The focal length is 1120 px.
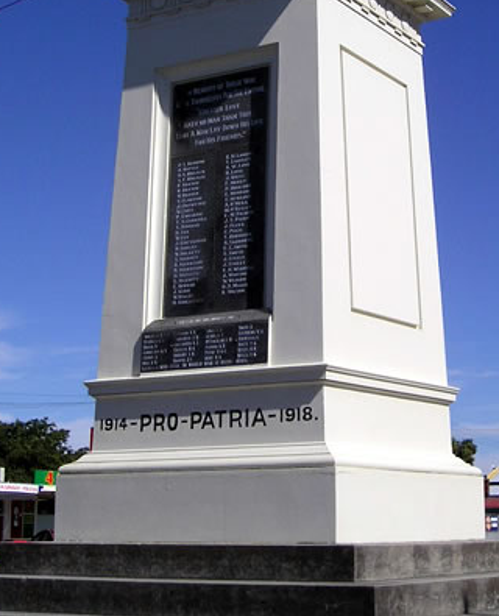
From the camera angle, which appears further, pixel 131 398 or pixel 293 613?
pixel 131 398

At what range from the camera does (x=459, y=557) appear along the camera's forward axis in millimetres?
8674

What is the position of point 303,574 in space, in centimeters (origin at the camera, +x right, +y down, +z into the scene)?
(37, 180, 768)

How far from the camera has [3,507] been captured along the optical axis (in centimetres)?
4741

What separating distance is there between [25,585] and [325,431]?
2.50m

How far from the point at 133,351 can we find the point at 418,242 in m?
2.73

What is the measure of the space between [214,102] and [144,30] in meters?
1.13

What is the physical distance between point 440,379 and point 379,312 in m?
1.14

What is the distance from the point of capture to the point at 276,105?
932 cm

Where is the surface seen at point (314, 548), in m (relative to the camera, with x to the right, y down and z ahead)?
(0.44, 1.62, 7.66)

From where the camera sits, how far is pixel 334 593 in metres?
7.18

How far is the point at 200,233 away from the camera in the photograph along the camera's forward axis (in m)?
9.53

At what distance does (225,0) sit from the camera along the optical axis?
32.2 ft

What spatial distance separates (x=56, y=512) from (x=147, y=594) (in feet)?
5.89

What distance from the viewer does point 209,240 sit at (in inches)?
372

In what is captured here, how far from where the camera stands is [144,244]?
9.70 meters

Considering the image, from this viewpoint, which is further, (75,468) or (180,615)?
(75,468)

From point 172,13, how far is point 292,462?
4.34m

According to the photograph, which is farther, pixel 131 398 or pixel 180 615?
pixel 131 398

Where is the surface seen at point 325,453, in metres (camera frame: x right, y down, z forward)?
(0.56, 1.06, 8.30)

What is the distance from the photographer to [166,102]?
396 inches
